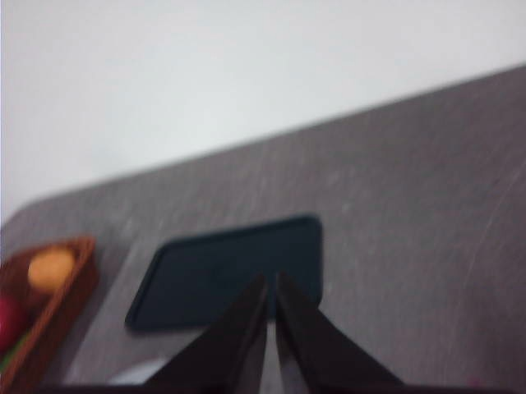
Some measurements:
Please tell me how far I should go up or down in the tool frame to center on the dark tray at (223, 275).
down 20.7 cm
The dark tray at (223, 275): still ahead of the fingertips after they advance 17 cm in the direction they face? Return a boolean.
true
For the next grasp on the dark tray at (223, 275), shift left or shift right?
left
